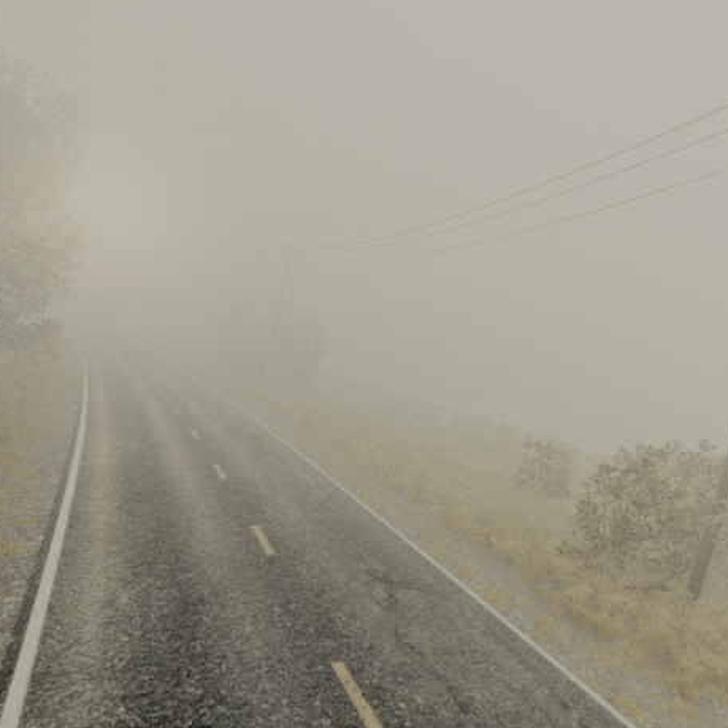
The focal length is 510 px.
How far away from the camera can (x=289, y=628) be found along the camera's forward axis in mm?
7293

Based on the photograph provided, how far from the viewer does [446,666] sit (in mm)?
6906

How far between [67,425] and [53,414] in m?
2.00

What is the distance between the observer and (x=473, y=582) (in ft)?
34.5

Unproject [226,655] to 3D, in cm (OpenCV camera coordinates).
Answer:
(-182, 390, 648)

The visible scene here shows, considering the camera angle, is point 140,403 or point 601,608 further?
point 140,403

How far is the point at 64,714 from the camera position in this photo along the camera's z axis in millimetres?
5262

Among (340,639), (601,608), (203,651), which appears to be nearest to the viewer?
(203,651)

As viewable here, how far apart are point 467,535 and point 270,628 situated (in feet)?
24.6

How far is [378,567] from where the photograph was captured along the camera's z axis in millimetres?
10059

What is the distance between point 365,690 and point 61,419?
57.3 feet

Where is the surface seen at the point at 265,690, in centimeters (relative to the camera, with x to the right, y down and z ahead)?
(-119, 402, 590)

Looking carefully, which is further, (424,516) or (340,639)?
(424,516)

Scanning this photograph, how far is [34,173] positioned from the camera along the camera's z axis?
23577 millimetres

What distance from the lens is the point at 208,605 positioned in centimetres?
767

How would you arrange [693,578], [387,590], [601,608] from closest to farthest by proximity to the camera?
[387,590], [601,608], [693,578]

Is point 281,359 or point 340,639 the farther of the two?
point 281,359

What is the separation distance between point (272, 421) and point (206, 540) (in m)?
16.9

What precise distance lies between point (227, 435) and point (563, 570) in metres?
13.6

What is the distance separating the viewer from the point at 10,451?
13.8 m

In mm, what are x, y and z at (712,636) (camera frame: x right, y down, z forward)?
(6883, 5401, 9082)

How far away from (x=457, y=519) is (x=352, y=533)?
365 cm
